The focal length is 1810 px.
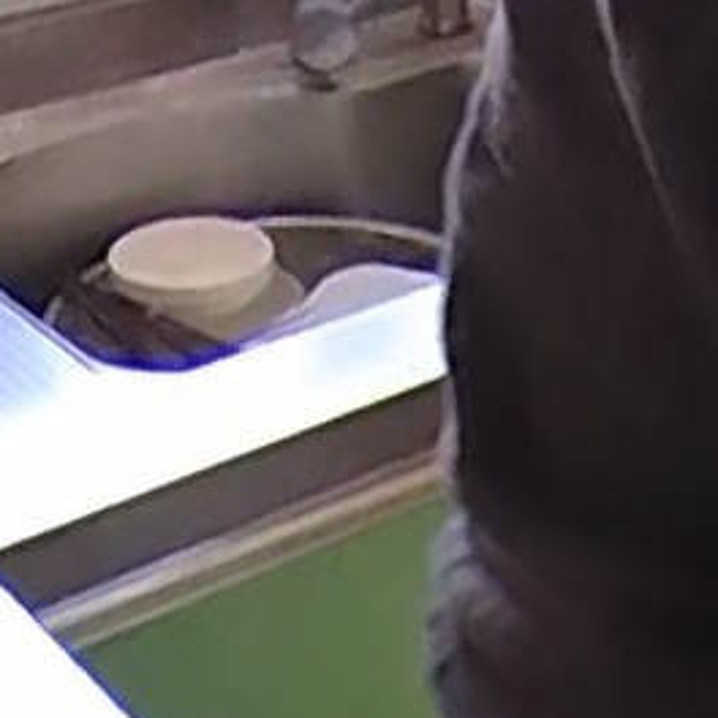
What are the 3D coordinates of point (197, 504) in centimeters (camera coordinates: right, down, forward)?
(-7.7, 7.0, 86.8)

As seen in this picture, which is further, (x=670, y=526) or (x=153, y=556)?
(x=153, y=556)

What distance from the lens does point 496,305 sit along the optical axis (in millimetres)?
314

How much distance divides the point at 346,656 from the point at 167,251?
0.408 m

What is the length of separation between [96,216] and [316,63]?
0.689 ft

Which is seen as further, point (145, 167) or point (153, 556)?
point (145, 167)

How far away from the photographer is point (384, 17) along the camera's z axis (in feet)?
4.560

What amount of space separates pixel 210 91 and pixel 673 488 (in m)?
1.095

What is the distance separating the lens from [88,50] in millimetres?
1342

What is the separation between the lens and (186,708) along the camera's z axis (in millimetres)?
945

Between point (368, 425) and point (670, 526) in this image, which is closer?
point (670, 526)

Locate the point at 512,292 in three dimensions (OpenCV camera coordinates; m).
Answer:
(0.026, -0.011, 0.309)

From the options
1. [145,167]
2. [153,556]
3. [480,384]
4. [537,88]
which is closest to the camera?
[537,88]

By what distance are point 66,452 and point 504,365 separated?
3.026 feet

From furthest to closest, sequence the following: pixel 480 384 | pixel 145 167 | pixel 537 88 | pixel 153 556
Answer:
pixel 145 167 → pixel 153 556 → pixel 480 384 → pixel 537 88

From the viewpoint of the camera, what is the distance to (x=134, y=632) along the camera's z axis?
924 mm

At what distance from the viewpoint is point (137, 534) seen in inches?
33.60

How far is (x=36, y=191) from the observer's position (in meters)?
1.296

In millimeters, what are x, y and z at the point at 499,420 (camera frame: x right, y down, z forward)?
(25, 11, 320)

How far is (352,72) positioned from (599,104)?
3.713 ft

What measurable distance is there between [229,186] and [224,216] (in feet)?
0.120

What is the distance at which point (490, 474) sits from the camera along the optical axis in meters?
0.323

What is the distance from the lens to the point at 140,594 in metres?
0.906
